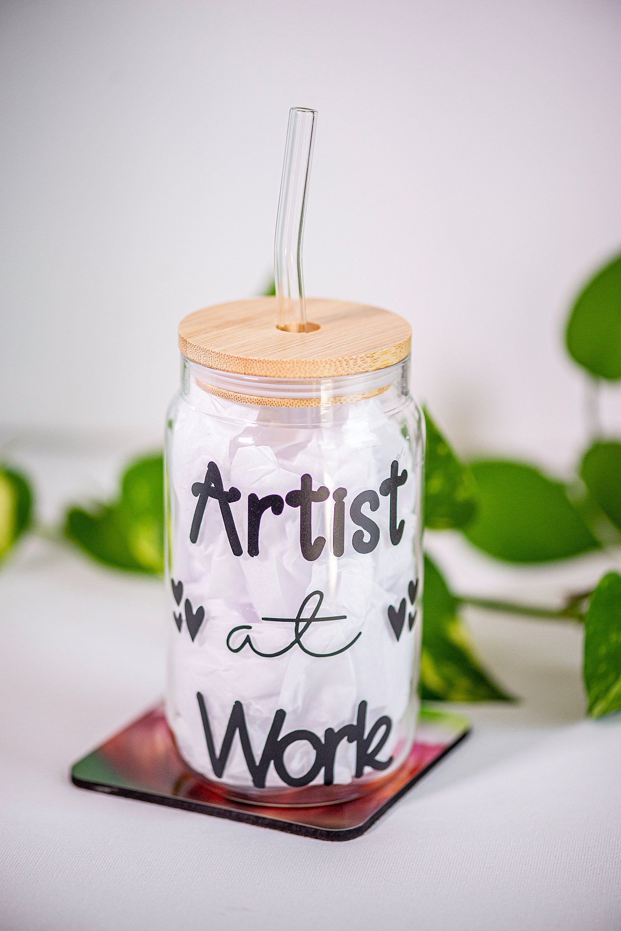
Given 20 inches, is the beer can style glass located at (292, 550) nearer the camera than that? Yes
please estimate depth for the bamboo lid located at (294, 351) Roughly 15.6 inches
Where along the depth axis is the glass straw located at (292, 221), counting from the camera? Roughly 16.7 inches
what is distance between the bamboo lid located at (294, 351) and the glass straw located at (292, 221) Roughly 2.0 inches
